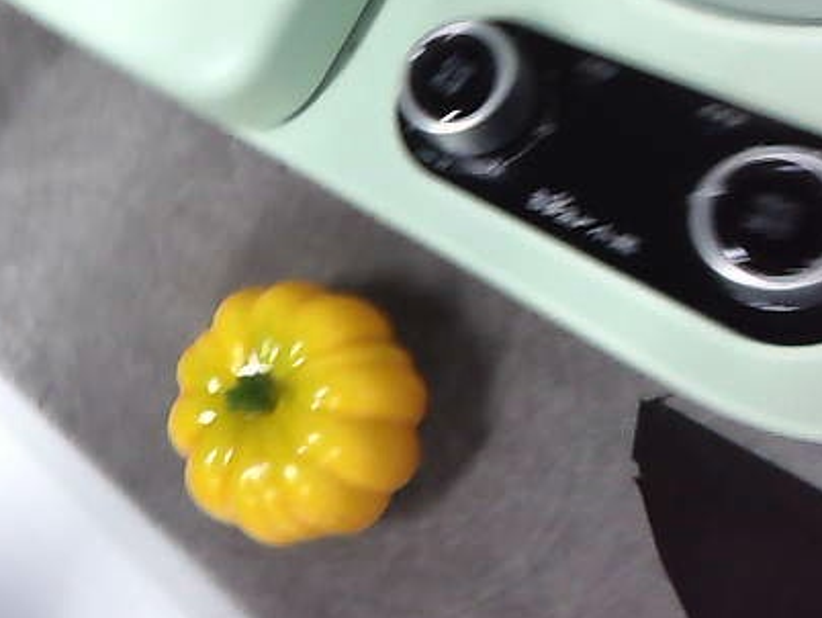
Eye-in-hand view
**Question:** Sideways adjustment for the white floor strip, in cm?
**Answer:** 10.5 cm left.

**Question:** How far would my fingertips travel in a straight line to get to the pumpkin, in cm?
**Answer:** 15.0 cm.

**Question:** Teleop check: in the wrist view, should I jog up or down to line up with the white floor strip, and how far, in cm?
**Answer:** 18.8 cm down.

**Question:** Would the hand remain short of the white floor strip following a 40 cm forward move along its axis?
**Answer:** No.

